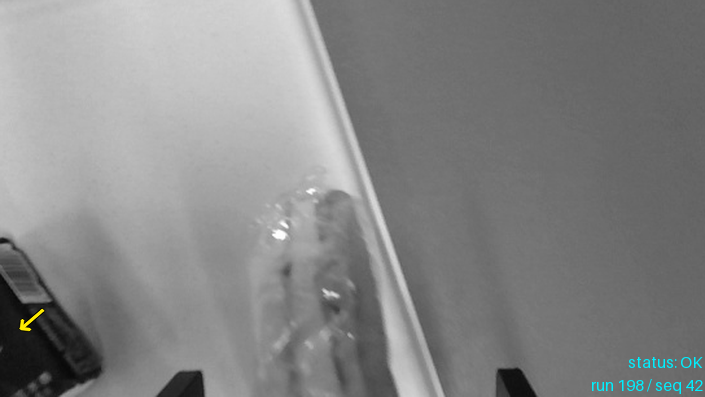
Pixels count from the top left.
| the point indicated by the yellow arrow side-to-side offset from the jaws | Left 12.9 centimeters. |
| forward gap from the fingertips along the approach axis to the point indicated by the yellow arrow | 3.2 centimeters. |
